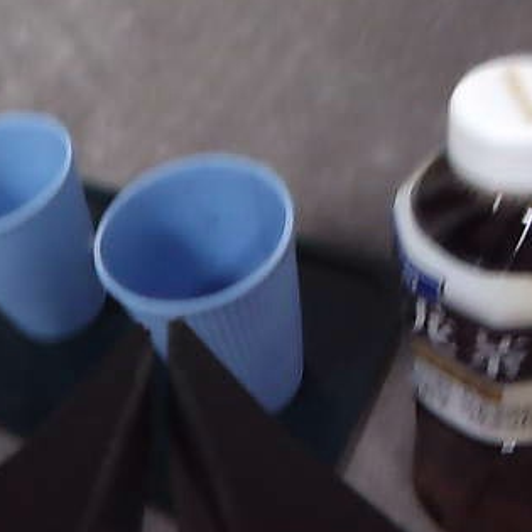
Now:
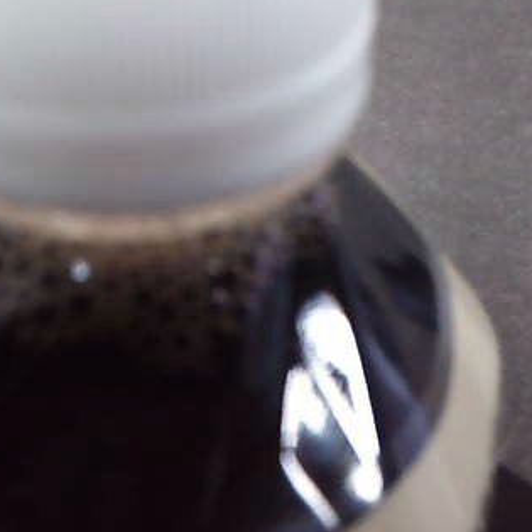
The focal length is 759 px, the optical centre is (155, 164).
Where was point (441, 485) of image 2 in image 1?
on the gripper
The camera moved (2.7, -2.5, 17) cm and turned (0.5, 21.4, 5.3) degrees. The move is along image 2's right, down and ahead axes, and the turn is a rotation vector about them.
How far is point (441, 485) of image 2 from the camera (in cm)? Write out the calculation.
Match in image 1: it moves with the camera, so can't triangulate
Depth: about 7.5 cm
